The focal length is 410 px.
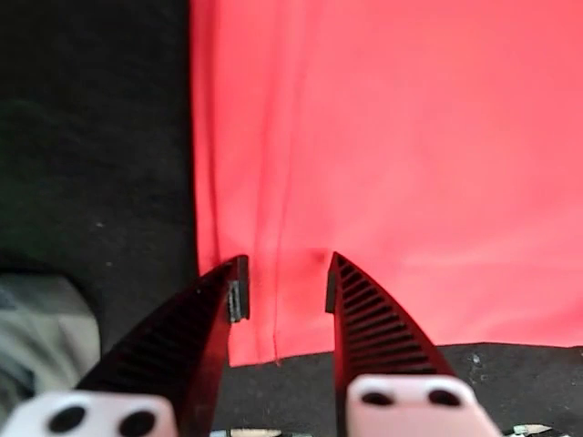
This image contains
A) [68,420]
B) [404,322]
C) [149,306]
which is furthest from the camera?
[149,306]

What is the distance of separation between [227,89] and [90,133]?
0.130 feet

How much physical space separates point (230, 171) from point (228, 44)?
0.034 m

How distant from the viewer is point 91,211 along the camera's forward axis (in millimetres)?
125

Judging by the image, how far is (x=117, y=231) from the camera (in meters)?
0.130

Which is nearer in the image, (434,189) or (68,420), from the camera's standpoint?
(68,420)

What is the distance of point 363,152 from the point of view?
11.7 centimetres

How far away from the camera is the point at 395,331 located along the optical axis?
0.094 meters

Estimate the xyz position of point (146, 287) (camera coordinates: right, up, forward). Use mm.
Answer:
(-47, -26, 145)

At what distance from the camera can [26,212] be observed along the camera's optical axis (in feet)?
0.405

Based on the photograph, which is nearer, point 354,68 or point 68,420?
point 68,420

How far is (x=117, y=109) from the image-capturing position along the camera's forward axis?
0.106m

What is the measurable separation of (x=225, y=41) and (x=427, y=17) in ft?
0.154

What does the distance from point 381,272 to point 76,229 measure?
102 millimetres

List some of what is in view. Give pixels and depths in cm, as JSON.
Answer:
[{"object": "red shirt", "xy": [410, 155], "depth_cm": 11.9}]

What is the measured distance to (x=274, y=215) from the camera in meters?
0.126

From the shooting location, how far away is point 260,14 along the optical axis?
0.296ft

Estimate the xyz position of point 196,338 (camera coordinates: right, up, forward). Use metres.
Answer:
(-0.019, -0.029, 0.095)
